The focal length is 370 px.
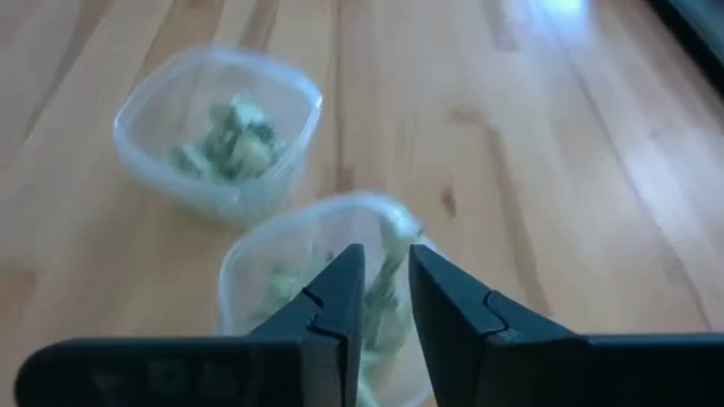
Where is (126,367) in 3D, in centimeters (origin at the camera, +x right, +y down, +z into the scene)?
(-2.2, 1.5, 3.4)

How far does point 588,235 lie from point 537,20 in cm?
24.7

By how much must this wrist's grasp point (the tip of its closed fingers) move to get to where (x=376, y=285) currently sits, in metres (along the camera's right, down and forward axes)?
(-0.003, 0.016, 0.045)

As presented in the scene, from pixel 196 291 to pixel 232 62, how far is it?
12.3cm

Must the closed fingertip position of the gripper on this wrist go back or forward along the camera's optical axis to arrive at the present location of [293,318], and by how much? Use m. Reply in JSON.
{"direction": "back", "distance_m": 0.046}

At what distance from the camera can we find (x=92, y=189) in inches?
8.14

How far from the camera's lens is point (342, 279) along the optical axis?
0.080m

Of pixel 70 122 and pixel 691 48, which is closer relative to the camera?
pixel 70 122

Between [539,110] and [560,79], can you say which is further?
[560,79]

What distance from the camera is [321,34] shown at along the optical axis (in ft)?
1.018

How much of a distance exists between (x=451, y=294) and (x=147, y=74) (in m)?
0.274

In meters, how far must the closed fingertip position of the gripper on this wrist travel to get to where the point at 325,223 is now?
0.056

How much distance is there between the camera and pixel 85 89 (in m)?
0.245

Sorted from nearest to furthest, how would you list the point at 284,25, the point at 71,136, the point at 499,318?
the point at 499,318
the point at 71,136
the point at 284,25

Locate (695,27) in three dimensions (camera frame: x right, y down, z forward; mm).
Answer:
(334, -175, 364)

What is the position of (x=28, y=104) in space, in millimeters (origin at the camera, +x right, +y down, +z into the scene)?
(-210, -63, 232)

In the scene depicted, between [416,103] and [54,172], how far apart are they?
237mm

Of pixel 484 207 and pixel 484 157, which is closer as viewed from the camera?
pixel 484 207

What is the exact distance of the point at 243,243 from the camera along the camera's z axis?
142 mm

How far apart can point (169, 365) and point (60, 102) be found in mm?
280

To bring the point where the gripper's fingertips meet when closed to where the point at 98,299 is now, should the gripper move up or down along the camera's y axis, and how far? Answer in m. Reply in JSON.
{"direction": "down", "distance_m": 0.028}

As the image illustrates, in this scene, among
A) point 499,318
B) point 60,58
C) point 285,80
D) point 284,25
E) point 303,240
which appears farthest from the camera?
point 284,25

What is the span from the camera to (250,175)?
0.175 metres

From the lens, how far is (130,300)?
0.179 metres

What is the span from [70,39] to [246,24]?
0.127 meters

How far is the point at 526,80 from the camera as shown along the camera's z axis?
313 mm

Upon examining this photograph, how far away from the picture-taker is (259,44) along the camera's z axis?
11.52 inches
